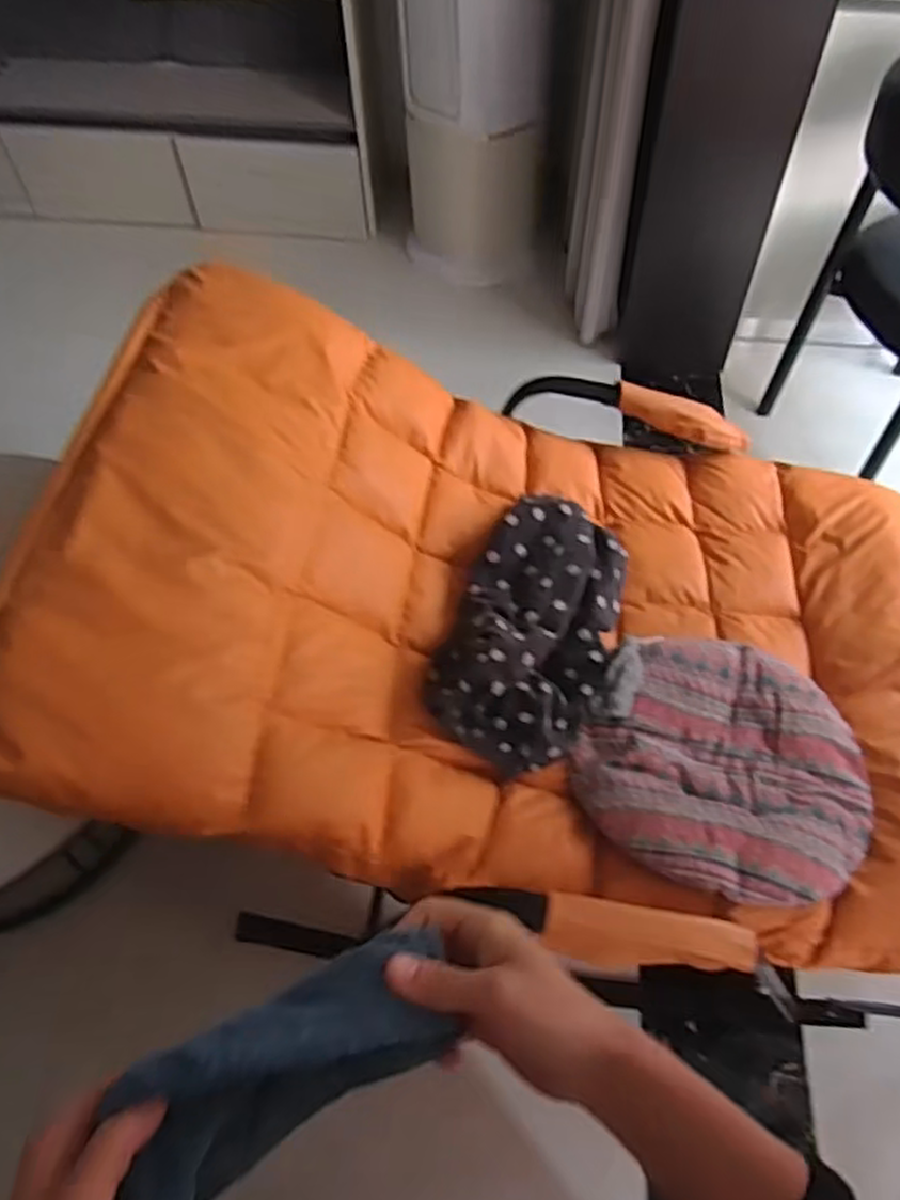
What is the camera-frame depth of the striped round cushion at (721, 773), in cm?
111.3
